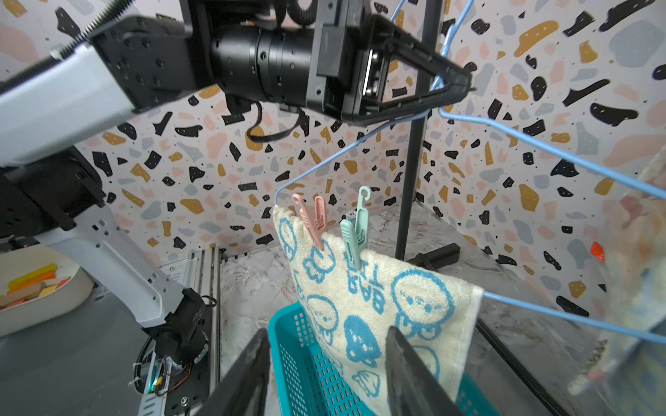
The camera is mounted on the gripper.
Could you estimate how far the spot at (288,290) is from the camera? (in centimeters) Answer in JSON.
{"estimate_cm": 60.5}

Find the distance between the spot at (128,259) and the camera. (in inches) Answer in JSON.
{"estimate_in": 13.9}

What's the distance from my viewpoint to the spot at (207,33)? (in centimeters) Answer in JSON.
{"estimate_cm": 18.8}

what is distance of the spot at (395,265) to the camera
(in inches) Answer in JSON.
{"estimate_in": 7.6}

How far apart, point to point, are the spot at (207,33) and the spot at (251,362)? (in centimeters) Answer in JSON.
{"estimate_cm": 22.3}

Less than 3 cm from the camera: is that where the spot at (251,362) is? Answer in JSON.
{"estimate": false}

